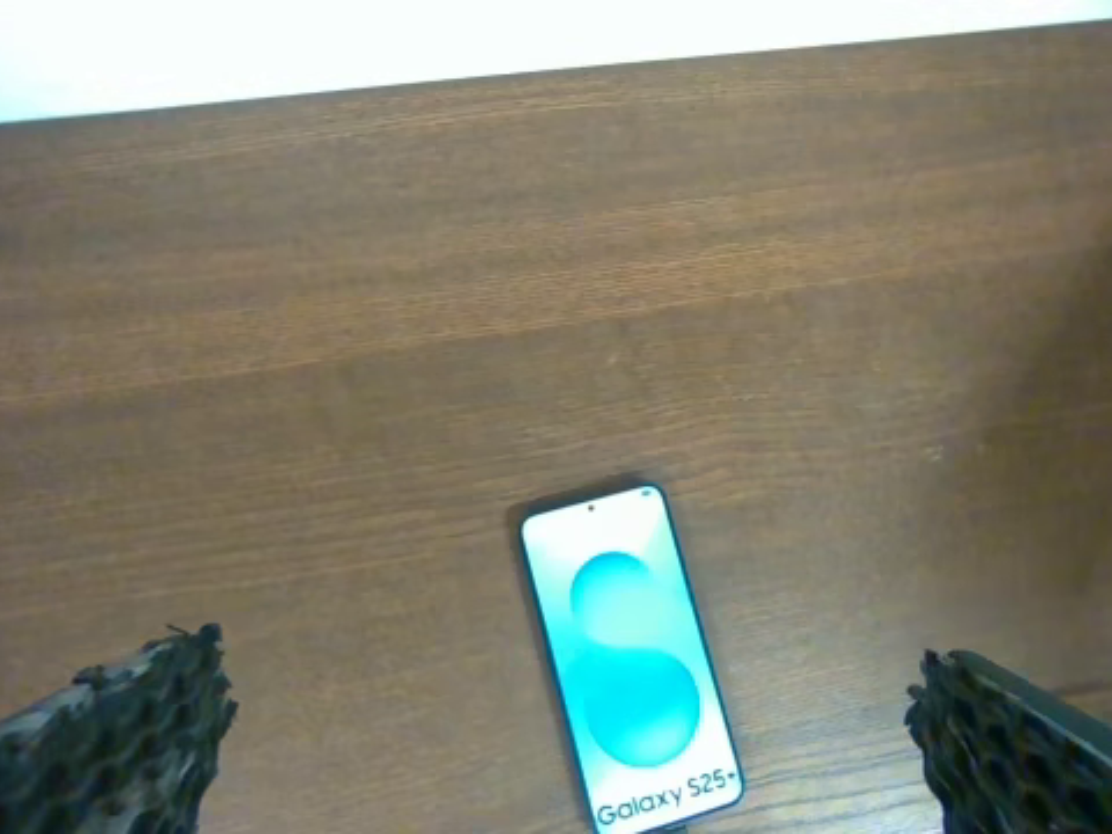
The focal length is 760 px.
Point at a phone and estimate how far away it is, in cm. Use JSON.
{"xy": [617, 610], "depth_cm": 36.6}
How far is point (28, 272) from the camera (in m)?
0.37
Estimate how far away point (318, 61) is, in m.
0.38
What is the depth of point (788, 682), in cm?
37.8
